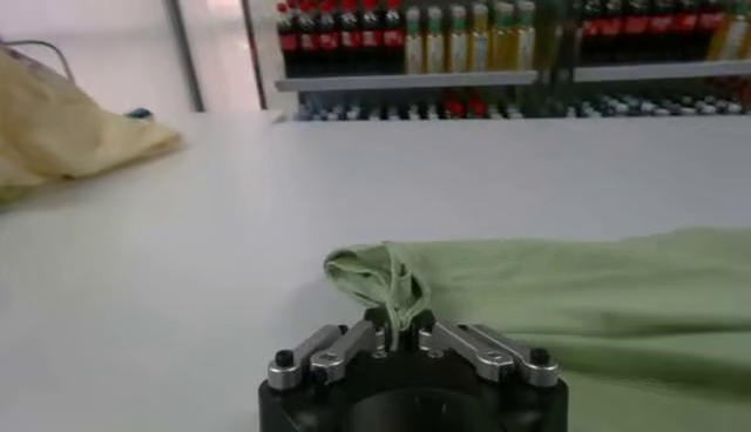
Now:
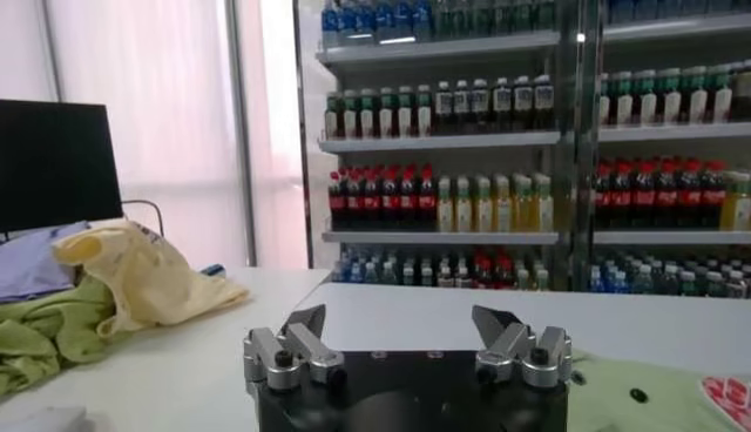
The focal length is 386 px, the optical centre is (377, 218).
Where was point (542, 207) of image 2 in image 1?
[523, 40]
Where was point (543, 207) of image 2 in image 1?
[524, 40]
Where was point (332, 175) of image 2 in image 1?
[279, 7]
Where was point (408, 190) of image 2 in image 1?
[372, 24]
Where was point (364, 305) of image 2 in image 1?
[325, 143]
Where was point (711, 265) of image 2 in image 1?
[686, 102]
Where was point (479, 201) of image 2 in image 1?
[452, 35]
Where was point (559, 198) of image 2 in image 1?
[541, 29]
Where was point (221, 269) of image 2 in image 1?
[148, 114]
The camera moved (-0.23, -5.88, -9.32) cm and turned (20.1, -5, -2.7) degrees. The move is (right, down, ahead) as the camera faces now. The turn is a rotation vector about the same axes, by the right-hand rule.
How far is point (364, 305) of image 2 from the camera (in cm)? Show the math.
Match in image 1: (325, 143)
Lens distortion: small
With the camera's turn undone = (325, 143) rotated by (-20.1, 5, 2.7) degrees = (360, 278)
Parallax in y = 278 - 305 = -27 px
Pixels from centre = 278 - 218 = 60 px
Depth = (focal length · move down - pixels from centre · move ahead) / parallax = (386 · (-5.88) - 60 · (-9.32)) / (-27) = (-2269.68 - (-559.2)) / (-27) = -1710.48 / (-27) = 63.4 cm
